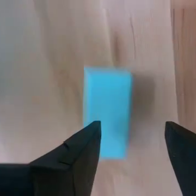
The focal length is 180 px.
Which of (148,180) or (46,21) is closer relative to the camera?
(46,21)

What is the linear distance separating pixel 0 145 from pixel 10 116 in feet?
0.08

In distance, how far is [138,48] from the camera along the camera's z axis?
0.12 m

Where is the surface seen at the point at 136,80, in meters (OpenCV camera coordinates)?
(0.029, -0.013, 0.129)

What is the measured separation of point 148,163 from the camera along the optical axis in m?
0.14

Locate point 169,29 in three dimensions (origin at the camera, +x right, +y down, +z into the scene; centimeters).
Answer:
(5.1, -4.9, 12.0)

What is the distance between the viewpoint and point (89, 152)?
7.6 centimetres

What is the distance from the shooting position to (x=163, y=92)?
12.9cm

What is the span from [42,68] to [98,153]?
7.4 centimetres

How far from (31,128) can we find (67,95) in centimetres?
3.8

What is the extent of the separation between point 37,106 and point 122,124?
0.07 m

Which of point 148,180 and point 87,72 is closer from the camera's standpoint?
point 87,72

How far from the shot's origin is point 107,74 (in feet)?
0.37

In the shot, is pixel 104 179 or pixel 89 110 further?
pixel 104 179

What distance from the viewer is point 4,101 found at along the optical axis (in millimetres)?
137

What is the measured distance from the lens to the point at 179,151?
82mm

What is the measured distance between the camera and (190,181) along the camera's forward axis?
73 millimetres
